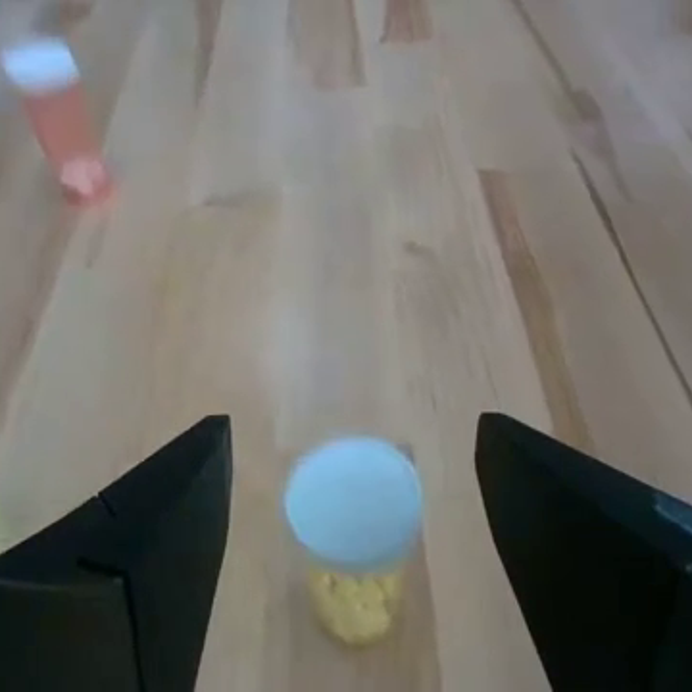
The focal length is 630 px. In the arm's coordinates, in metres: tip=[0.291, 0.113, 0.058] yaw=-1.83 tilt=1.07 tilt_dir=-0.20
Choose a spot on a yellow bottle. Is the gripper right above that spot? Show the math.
Yellow bottle: at (354, 529)
Going straight down, the gripper lands at: (371, 481)
Offset right in the image ≈ -0.004 m
Offset up in the image ≈ -0.009 m
Image right, in the arm's axes = (cos(yaw), sin(yaw)) = (cos(-1.83), sin(-1.83)) = (-0.256, -0.967)
Image up, in the arm's axes = (-sin(yaw), cos(yaw)) = (0.967, -0.256)
Move = offset right × image right + offset up × image up = -0.004 × (-0.256, -0.967) + (-0.009) × (0.967, -0.256) = (-0.008, 0.006) m
Goal = tip + move = (0.291, 0.113) + (-0.008, 0.006) = (0.283, 0.119) m
Distance to move = √((-0.008)² + 0.006²) = 0.010 m
Lined up (within 0.02 m)? 0.010 < 0.02, so yes
